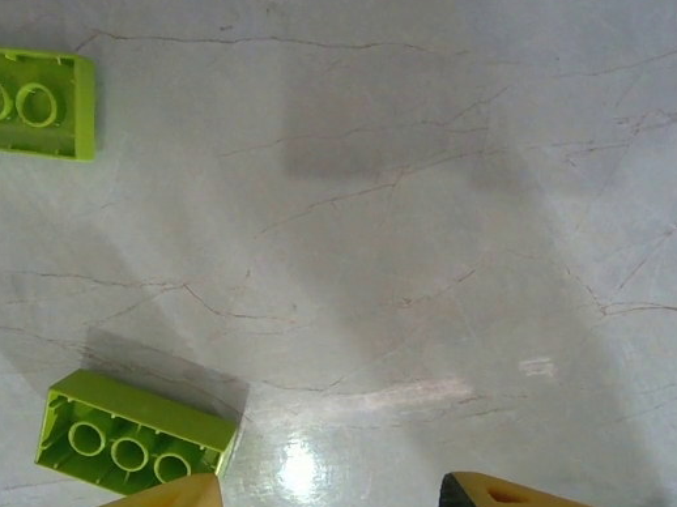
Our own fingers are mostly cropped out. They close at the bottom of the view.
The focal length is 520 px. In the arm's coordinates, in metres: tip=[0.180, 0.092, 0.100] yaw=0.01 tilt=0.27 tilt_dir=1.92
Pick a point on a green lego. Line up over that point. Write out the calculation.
Green lego: at (133, 430)
Where the gripper would land: (353, 354)
Error right in the picture ~ -0.076 m
Error up in the picture ~ -0.024 m
Picture right, in the arm's axes = (cos(yaw), sin(yaw)) = (cos(0.01), sin(0.01)) = (1.000, 0.010)
Picture up, in the arm's axes = (-sin(yaw), cos(yaw)) = (-0.010, 1.000)
Move = error right * picture right + error up * picture up = -0.076 * (1.000, 0.010) + (-0.024) * (-0.010, 1.000) = (-0.076, -0.025) m
New position = tip + move = (0.180, 0.092) + (-0.076, -0.025) = (0.104, 0.067) m
Length of the move = sqrt((-0.076)**2 + (-0.025)**2) = 0.080 m
Lined up already (within 0.02 m)? 0.080 >= 0.02, so no
